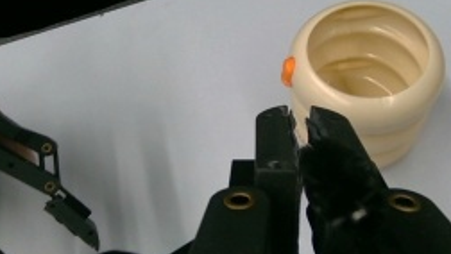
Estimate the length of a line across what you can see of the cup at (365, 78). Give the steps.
Real span ~ 9.7 cm
Opposite edges: (289, 56), (435, 99)
Span in the image = sqrt((435 - 289)**2 + (99 - 56)**2) = 152 px
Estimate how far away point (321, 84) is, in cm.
24.6
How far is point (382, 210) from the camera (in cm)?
7.1
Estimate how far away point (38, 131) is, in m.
0.372
